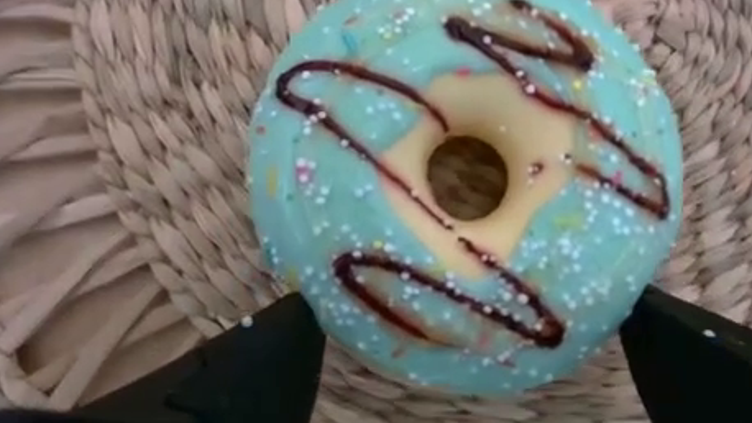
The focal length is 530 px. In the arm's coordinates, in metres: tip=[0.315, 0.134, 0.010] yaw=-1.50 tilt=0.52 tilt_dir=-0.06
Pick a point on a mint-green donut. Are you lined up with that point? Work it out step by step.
Mint-green donut: pixel (488, 332)
Going straight down, the gripper lands at: (474, 303)
Gap right in the picture ≈ -0.002 m
Gap up in the picture ≈ -0.004 m
Picture right, in the arm's axes = (cos(yaw), sin(yaw)) = (cos(-1.50), sin(-1.50)) = (0.071, -0.997)
Picture up, in the arm's axes = (-sin(yaw), cos(yaw)) = (0.997, 0.071)
Move = gap right · picture right + gap up · picture up = -0.002 · (0.071, -0.997) + (-0.004) · (0.997, 0.071) = (-0.004, 0.002) m
Goal = tip + move = (0.315, 0.134) + (-0.004, 0.002) = (0.311, 0.136) m
Length of the move = √((-0.004)² + 0.002²) = 0.004 m
Lined up (within 0.02 m)? 0.004 < 0.02, so yes
